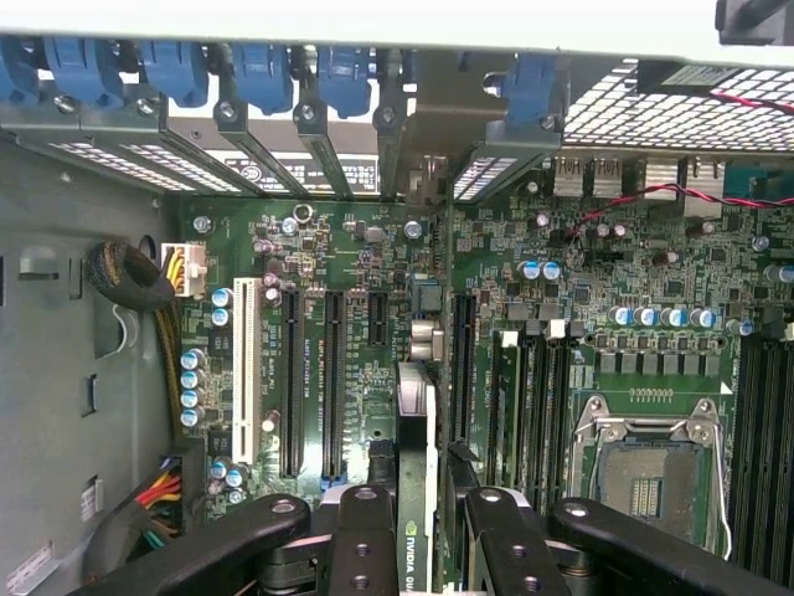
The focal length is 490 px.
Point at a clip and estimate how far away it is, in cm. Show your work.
Location: (174, 68)
Edges: (145, 74), (207, 74)
Span in the image = 207 - 145 = 62 px
True span ≈ 1.3 cm
Depth = focal length × true span / span in the image = 490 × 1.3 / 62 = 10.3 cm
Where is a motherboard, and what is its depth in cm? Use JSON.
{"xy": [372, 261], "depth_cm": 23.5}
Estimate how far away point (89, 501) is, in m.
0.179
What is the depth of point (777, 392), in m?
0.241
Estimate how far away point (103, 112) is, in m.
0.122
